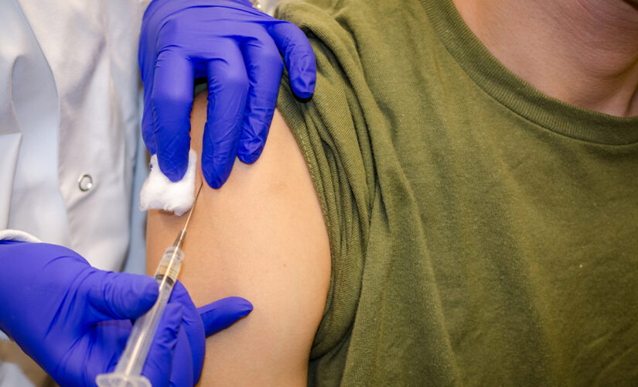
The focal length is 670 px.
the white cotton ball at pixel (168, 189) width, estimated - 3 centimeters
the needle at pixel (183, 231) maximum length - 3 centimeters
